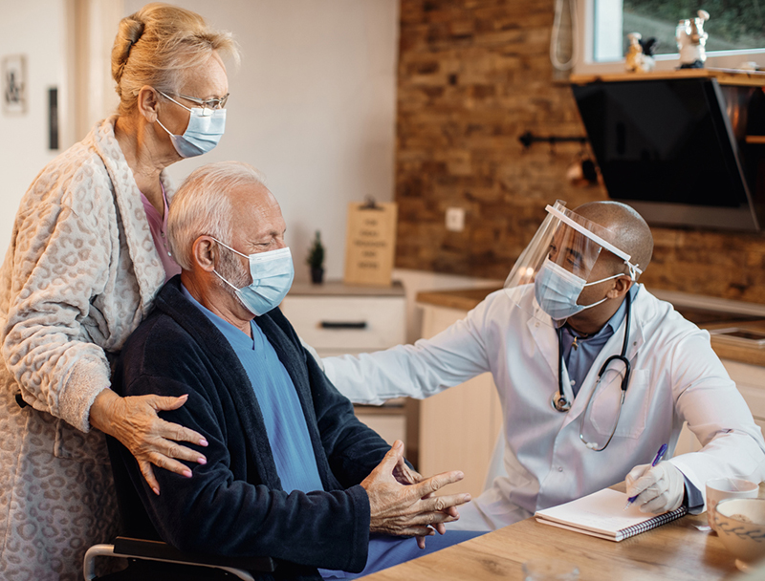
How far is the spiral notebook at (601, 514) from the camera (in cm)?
134.8
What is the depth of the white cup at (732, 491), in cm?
128.6
